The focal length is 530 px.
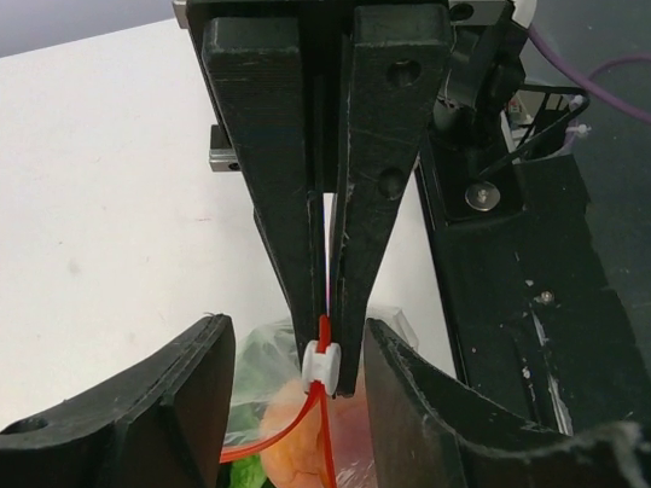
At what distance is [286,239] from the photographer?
15.5 centimetres

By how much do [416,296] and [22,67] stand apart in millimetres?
577

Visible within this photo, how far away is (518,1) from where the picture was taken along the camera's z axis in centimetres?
38.2

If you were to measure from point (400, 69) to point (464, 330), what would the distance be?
0.34m

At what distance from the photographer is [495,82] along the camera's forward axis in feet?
1.37

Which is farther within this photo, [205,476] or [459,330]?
[459,330]

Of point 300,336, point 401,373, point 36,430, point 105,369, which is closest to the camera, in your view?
point 36,430

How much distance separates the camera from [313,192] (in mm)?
155

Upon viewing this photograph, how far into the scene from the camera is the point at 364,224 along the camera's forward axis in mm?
152

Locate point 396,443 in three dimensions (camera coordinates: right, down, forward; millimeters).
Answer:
(12, 33, 85)

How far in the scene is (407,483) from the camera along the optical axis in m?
0.07

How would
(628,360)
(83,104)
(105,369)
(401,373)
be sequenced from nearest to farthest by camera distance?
(401,373), (628,360), (105,369), (83,104)

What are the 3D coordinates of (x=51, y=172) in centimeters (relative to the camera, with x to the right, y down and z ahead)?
(-30.6, -8.0, 57.8)

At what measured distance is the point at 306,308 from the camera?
0.535ft

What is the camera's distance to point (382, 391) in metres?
0.10

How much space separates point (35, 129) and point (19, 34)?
172 mm

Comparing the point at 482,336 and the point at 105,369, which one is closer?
the point at 482,336

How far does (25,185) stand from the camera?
57.5 centimetres

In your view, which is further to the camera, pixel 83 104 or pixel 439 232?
pixel 83 104

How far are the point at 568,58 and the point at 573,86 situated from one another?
0.152 feet

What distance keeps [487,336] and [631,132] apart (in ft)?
0.79

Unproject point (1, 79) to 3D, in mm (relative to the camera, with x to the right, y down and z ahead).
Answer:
(-412, -209, 660)

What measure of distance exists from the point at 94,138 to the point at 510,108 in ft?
1.47
